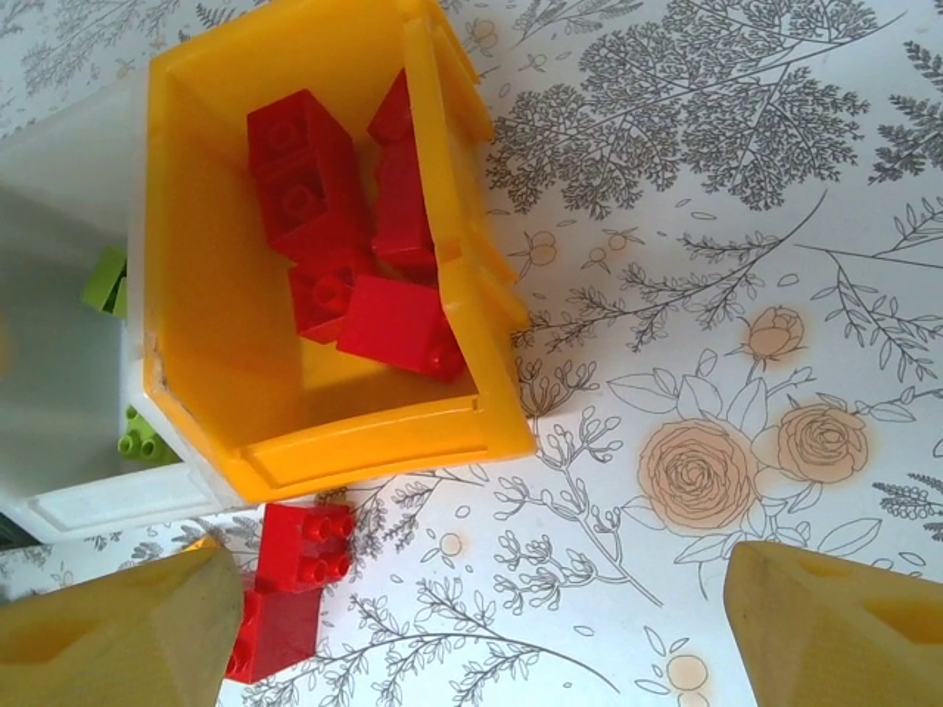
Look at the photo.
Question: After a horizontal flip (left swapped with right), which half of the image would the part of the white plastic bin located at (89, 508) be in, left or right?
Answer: right

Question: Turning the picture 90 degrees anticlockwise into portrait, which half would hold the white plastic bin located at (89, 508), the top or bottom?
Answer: bottom

